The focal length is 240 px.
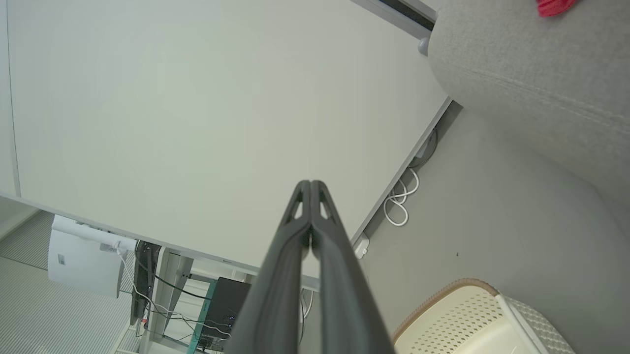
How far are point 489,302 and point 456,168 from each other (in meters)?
0.380

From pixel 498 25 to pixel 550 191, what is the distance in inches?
15.00

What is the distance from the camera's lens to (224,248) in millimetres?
928

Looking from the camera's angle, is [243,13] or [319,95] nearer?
[243,13]

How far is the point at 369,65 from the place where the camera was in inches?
25.24

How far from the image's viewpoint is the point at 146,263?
1.031 m

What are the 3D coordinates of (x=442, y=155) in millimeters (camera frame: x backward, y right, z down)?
(-745, 405, -64)

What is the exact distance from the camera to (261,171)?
776 mm

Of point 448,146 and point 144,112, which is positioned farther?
point 448,146

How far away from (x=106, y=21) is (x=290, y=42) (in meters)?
0.444

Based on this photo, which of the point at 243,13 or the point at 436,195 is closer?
the point at 243,13

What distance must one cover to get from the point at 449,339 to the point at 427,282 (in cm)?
16.7

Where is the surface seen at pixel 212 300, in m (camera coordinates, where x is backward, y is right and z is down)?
(-1.844, -0.771, 0.965)

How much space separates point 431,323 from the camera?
0.455 m

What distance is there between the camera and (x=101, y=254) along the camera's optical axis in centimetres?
96.5

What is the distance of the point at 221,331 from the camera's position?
165.7 cm

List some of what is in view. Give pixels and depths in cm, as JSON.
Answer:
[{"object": "basket", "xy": [472, 314], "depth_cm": 43.3}, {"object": "sofa", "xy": [532, 68], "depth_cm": 19.7}]

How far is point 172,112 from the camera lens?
669 mm
